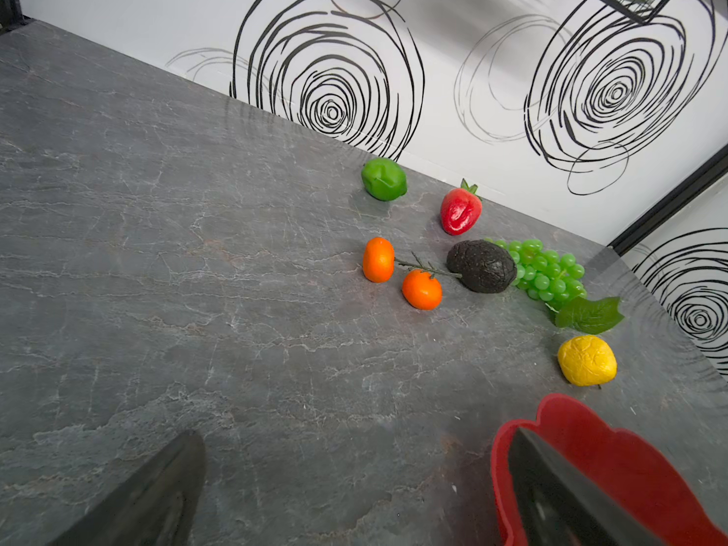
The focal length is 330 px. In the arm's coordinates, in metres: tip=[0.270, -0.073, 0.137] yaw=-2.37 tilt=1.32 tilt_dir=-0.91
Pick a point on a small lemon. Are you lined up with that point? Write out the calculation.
Small lemon: pixel (586, 356)
Where the gripper would land, going straight down: (254, 540)
Offset right in the image ≈ 0.321 m
Offset up in the image ≈ 0.161 m
Image right, in the arm's axes = (cos(yaw), sin(yaw)) = (cos(-2.37), sin(-2.37)) = (-0.717, -0.697)
Image up, in the arm's axes = (-sin(yaw), cos(yaw)) = (0.697, -0.717)
Move = offset right * image right + offset up * image up = 0.321 * (-0.717, -0.697) + 0.161 * (0.697, -0.717) = (-0.118, -0.339) m
Target = tip + move = (0.270, -0.073) + (-0.118, -0.339) = (0.152, -0.412) m
Distance to move = sqrt((-0.118)^2 + (-0.339)^2) = 0.359 m
Lined up (within 0.02 m)? 0.359 >= 0.02, so no
